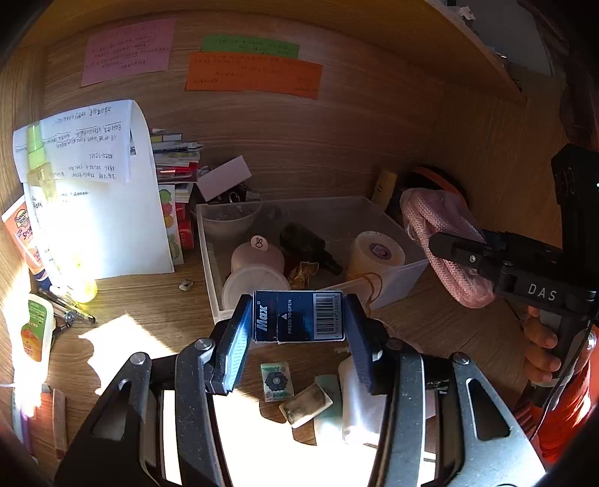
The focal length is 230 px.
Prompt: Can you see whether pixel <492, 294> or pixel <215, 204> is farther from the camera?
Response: pixel <215, 204>

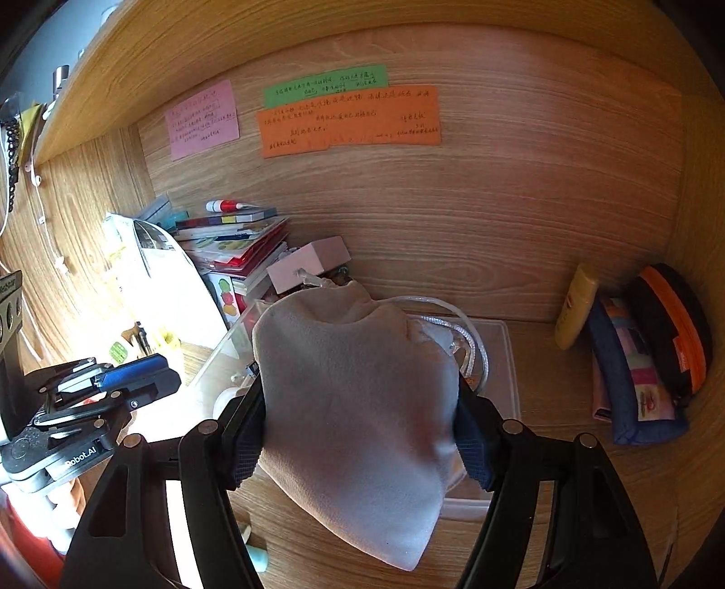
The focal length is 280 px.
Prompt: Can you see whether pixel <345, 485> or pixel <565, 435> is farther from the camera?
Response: pixel <565, 435>

